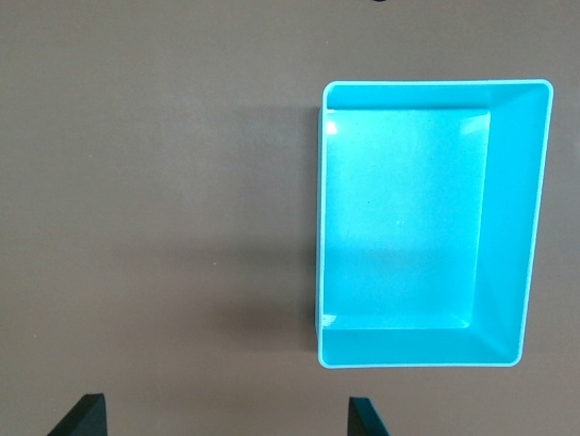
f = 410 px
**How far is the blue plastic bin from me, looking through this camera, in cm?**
54.8 cm

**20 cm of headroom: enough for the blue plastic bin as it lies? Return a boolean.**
true

